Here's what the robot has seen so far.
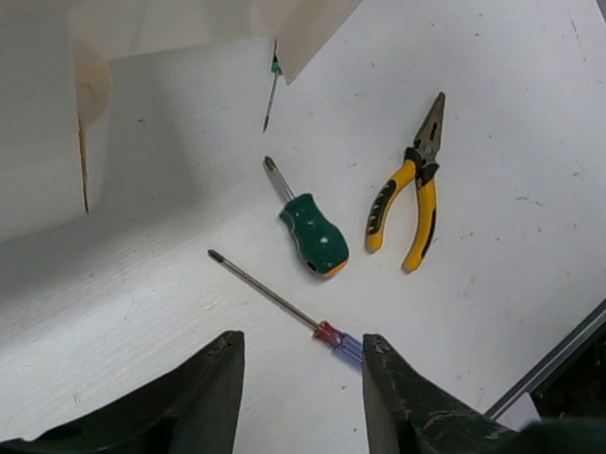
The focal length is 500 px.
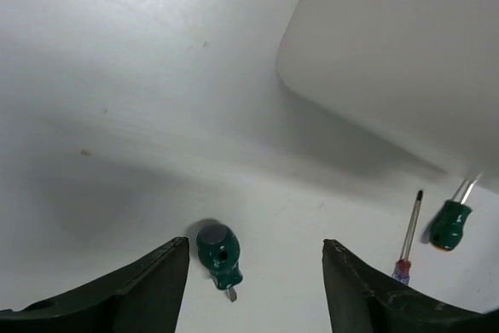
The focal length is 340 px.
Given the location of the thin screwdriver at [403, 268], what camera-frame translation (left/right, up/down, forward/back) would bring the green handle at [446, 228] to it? left by 4.2 centimetres, down by 5.2 centimetres and forward by 2.4 centimetres
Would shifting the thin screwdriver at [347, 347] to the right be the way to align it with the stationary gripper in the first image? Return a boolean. false
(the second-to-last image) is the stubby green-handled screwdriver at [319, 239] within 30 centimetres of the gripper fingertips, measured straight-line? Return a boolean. true
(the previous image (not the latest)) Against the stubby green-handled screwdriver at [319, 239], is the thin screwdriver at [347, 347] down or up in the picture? down
